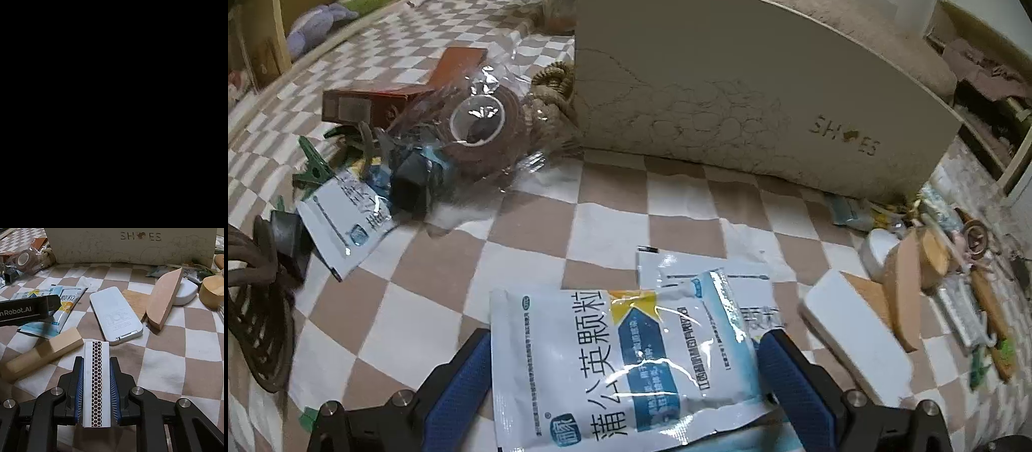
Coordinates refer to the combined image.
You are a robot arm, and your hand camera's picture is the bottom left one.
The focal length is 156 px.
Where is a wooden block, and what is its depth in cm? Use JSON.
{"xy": [45, 355], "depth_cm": 14.4}
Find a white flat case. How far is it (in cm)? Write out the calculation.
Position in the image: (115, 315)
Opposite edges: (98, 321), (131, 308)
Apparent size = √((131 - 98)² + (321 - 308)²) = 35 px
Real size ≈ 3.9 cm
Depth = focal length × real size / apparent size = 156 × 3.9 / 35 = 17.4 cm
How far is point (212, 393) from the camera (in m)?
0.091
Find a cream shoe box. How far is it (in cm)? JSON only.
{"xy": [130, 231], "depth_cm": 20.6}
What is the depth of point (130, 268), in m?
0.246
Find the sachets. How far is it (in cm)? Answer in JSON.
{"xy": [67, 302], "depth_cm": 19.6}
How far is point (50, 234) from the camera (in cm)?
26.0
